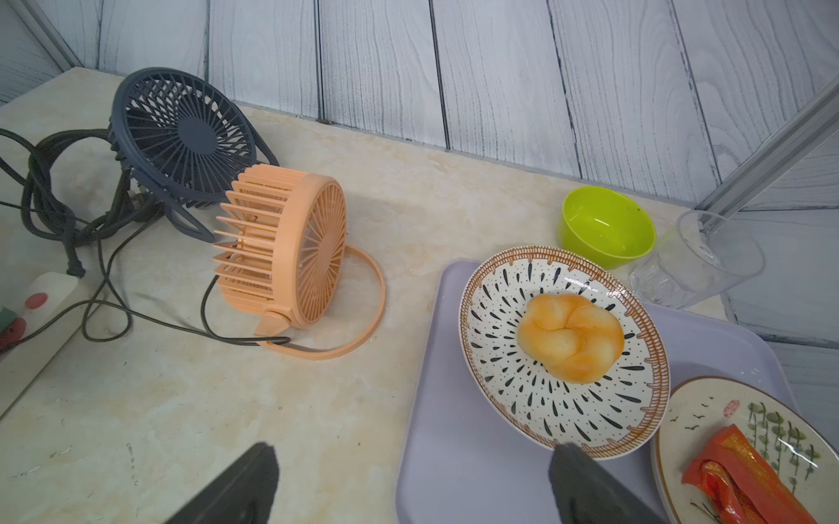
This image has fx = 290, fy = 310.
The horizontal and vertical correction to target the tray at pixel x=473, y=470 is five centimetres right and sixteen centimetres down.
The remaining forward travel before the fingers are even with the bun is seventeen centimetres.
The left/right gap between the gripper fingers and the cup at pixel x=712, y=264 measures twenty-eight centimetres right.
